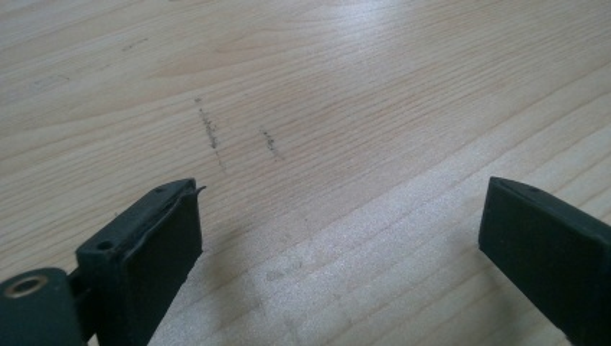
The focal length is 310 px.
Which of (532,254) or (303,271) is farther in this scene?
(303,271)

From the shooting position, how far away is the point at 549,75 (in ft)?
0.442

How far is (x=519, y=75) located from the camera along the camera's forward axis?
136 mm

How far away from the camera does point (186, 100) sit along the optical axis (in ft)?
0.464

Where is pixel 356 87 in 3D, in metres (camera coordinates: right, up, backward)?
(0.022, 0.038, -0.139)

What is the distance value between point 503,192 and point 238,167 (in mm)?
89

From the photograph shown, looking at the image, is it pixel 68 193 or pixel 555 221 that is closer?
pixel 555 221

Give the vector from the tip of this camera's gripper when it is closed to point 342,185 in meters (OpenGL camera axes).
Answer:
(0.004, 0.003, -0.004)

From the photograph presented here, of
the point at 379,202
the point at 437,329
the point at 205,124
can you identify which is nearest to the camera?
the point at 437,329

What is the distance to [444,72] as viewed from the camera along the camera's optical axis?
14.0 centimetres

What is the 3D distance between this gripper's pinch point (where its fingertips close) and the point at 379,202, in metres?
0.017

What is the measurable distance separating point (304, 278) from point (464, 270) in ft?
0.169

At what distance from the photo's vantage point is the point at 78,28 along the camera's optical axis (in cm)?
17.3

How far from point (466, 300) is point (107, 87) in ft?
0.572

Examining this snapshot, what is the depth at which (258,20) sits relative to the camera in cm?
16.4

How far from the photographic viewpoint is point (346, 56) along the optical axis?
0.148 meters

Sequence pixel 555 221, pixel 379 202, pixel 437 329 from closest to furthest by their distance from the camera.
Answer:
1. pixel 555 221
2. pixel 437 329
3. pixel 379 202

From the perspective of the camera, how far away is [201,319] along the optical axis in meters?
0.098

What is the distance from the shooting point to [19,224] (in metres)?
0.119

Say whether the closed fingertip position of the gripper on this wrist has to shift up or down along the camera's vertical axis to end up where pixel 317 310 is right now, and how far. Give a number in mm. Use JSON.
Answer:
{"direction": "down", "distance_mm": 35}

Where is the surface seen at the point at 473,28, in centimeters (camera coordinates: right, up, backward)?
(8.2, 7.1, -15.1)

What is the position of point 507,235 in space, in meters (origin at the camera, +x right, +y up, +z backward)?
(0.050, -0.015, -0.077)

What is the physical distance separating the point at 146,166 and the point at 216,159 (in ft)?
0.096

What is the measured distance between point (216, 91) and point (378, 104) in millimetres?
73

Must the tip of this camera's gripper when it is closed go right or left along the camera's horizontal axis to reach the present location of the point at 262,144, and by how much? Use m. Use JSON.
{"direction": "left", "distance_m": 0.027}

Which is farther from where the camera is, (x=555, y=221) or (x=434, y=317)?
(x=434, y=317)

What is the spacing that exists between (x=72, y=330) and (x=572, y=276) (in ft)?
0.293
